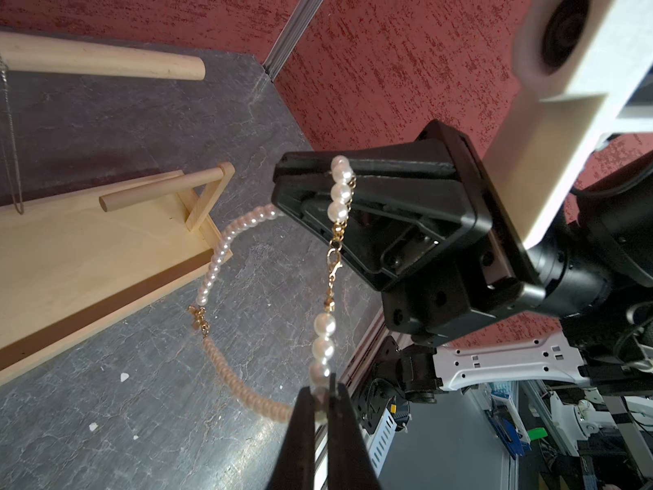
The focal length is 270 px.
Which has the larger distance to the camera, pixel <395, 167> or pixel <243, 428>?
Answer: Pixel <243, 428>, it's more distant.
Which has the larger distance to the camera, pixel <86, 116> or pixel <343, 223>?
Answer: Pixel <86, 116>, it's more distant.
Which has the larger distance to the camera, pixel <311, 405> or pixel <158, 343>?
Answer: Pixel <158, 343>, it's more distant.
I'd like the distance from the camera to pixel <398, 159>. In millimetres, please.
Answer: About 125 mm.
